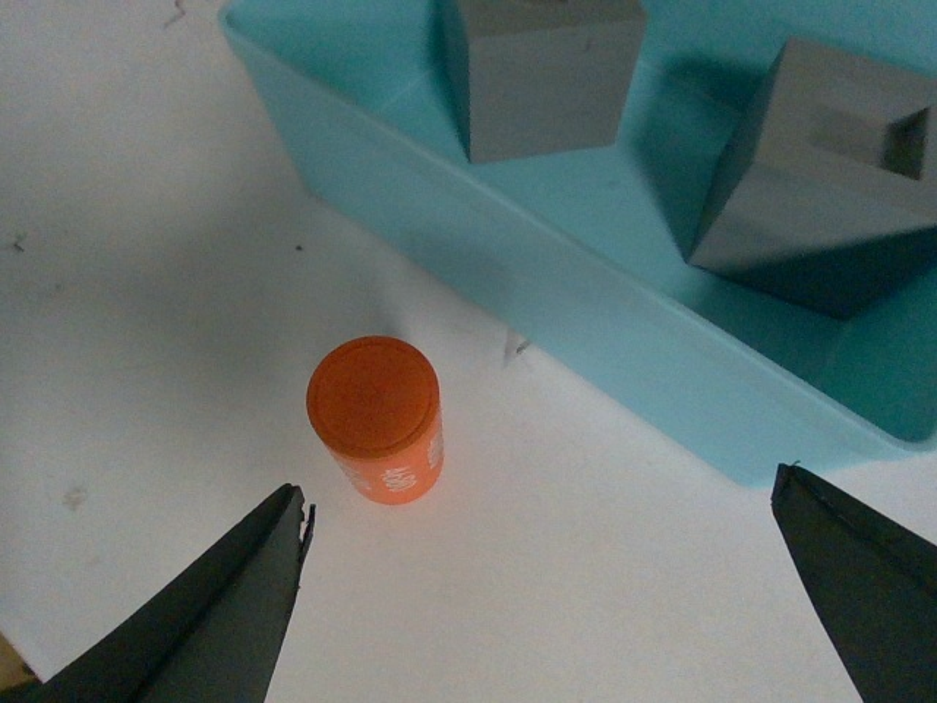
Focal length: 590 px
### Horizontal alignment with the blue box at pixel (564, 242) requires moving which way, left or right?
right

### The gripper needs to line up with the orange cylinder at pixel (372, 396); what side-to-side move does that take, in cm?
4.1cm to the left

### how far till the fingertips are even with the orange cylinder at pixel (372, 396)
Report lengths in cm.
9.1cm

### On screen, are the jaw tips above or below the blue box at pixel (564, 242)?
below

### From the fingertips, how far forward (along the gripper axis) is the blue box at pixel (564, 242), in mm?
122mm

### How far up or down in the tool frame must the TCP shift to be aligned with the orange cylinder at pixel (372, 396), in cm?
4.2cm down

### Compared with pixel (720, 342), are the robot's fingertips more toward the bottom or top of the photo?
bottom

